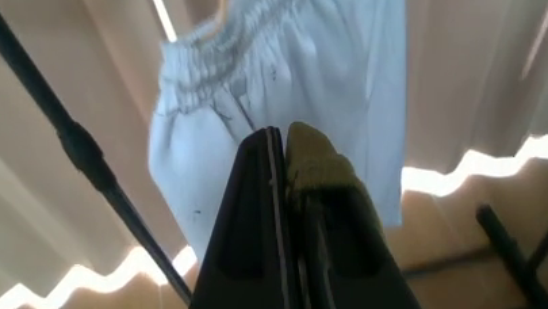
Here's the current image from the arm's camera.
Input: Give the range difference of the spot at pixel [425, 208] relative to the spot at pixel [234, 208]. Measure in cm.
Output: 115.9 cm
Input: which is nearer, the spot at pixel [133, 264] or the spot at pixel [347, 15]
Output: the spot at pixel [347, 15]
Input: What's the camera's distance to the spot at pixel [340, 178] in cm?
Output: 9.9 cm
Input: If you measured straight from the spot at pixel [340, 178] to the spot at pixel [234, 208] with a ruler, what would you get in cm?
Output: 2.5 cm
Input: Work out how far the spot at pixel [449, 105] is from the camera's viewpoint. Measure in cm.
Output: 105.3 cm
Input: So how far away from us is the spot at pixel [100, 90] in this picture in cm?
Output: 80.0 cm
